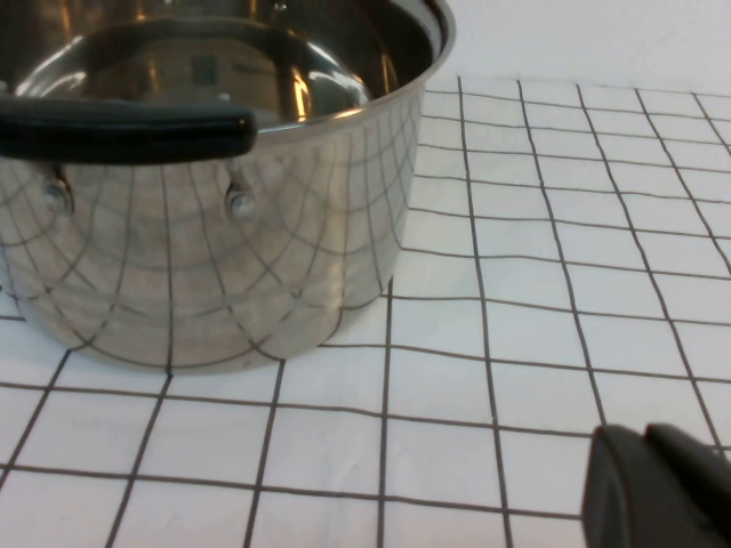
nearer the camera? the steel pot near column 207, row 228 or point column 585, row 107 The steel pot near column 207, row 228.
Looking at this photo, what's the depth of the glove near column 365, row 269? Glove not visible.
